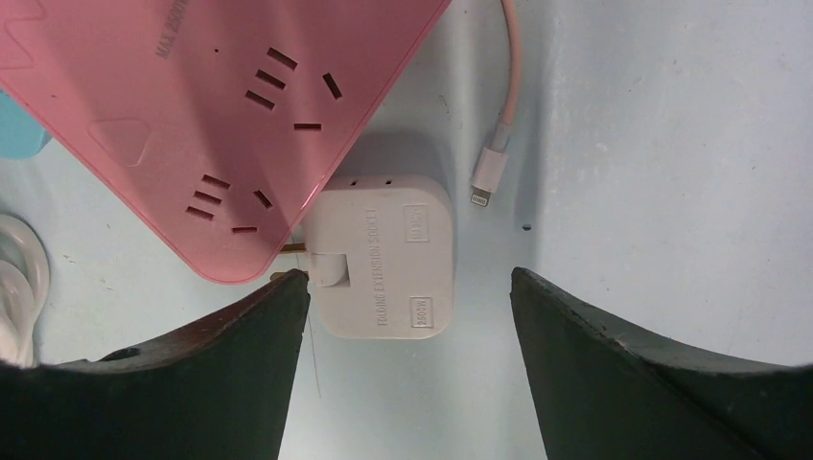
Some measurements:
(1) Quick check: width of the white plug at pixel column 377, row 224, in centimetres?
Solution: 5.1 centimetres.
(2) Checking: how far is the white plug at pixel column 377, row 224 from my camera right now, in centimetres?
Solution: 14.3 centimetres.
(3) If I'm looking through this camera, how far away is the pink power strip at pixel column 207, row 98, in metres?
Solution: 0.109 metres.
